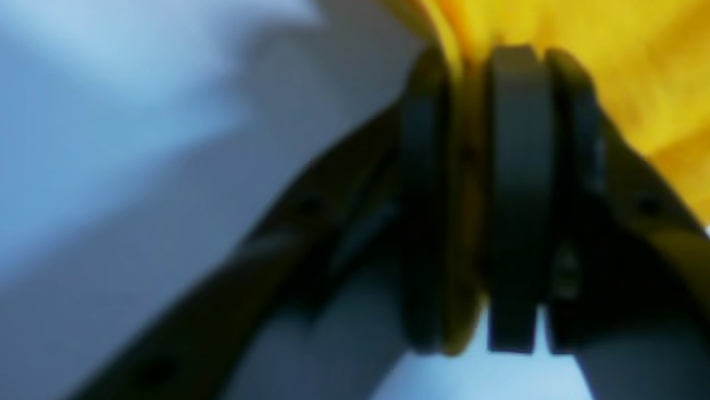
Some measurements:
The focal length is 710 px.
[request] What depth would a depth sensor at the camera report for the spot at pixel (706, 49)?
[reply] 113 mm
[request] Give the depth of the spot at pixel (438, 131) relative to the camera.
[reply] 94 mm
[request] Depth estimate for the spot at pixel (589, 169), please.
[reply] 88 mm
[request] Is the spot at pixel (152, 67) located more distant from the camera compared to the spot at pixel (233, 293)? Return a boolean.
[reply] True
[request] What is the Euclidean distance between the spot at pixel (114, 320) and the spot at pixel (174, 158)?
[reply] 30 mm
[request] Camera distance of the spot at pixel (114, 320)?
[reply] 135 mm
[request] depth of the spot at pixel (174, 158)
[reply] 129 mm
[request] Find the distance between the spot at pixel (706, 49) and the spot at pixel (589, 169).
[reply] 45 mm
